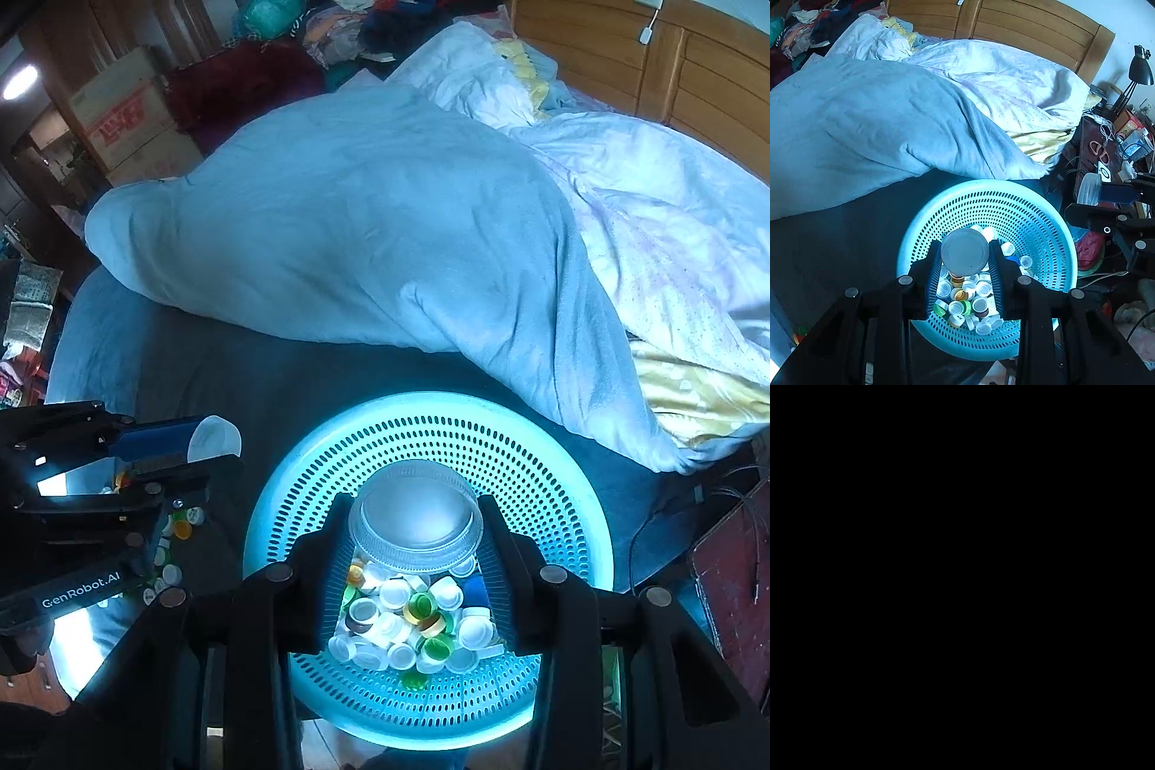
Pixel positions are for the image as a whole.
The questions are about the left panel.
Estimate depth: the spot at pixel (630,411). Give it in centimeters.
Close to 34.4 centimeters.
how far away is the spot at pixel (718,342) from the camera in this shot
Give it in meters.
About 0.299 meters from the camera.
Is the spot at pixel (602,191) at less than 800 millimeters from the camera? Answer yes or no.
Yes.
